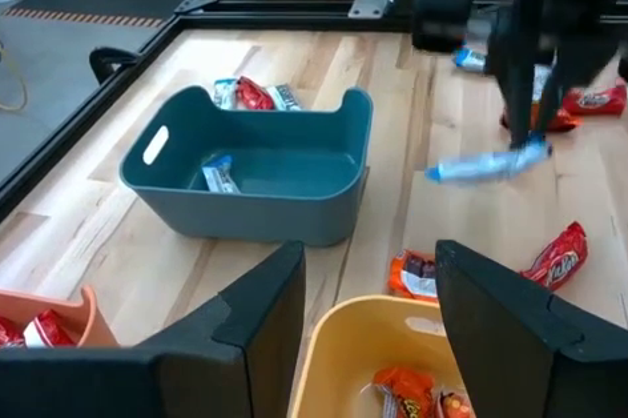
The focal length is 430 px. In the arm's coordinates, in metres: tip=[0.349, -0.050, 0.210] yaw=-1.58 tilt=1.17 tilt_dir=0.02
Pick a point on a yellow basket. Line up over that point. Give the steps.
Yellow basket: at (379, 332)
Spot straight below the gripper: below the image
Error right in the image ≈ 0.008 m
Error up in the image ≈ 0.063 m
Image right, in the arm's axes = (cos(yaw), sin(yaw)) = (cos(-1.58), sin(-1.58)) = (-0.009, -1.000)
Image up, in the arm's axes = (-sin(yaw), cos(yaw)) = (1.000, -0.009)
Move = error right * image right + error up * image up = 0.008 * (-0.009, -1.000) + 0.063 * (1.000, -0.009) = (0.063, -0.009) m
Target = tip + move = (0.349, -0.050) + (0.063, -0.009) = (0.412, -0.059) m
Distance to move = sqrt(0.063^2 + (-0.009)^2) = 0.064 m
Already lined up (within 0.02 m)? 0.064 >= 0.02, so no
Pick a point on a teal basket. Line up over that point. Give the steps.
Teal basket: at (297, 151)
Spot straight below the gripper: below the image
Error right in the image ≈ -0.061 m
Error up in the image ≈ 0.285 m
Image right, in the arm's axes = (cos(yaw), sin(yaw)) = (cos(-1.58), sin(-1.58)) = (-0.009, -1.000)
Image up, in the arm's axes = (-sin(yaw), cos(yaw)) = (1.000, -0.009)
Move = error right * image right + error up * image up = -0.061 * (-0.009, -1.000) + 0.285 * (1.000, -0.009) = (0.286, 0.058) m
Target = tip + move = (0.349, -0.050) + (0.286, 0.058) = (0.635, 0.008) m
Distance to move = sqrt(0.286^2 + 0.058^2) = 0.292 m
Already lined up (within 0.02 m)? 0.292 >= 0.02, so no
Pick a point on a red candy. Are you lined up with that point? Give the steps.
Red candy: at (563, 256)
Spot straight below the gripper: below the image
Error right in the image ≈ 0.151 m
Error up in the image ≈ 0.130 m
Image right, in the arm's axes = (cos(yaw), sin(yaw)) = (cos(-1.58), sin(-1.58)) = (-0.009, -1.000)
Image up, in the arm's axes = (-sin(yaw), cos(yaw)) = (1.000, -0.009)
Move = error right * image right + error up * image up = 0.151 * (-0.009, -1.000) + 0.130 * (1.000, -0.009) = (0.129, -0.152) m
Target = tip + move = (0.349, -0.050) + (0.129, -0.152) = (0.478, -0.202) m
Distance to move = sqrt(0.129^2 + (-0.152)^2) = 0.199 m
Lined up (within 0.02 m)? 0.199 >= 0.02, so no
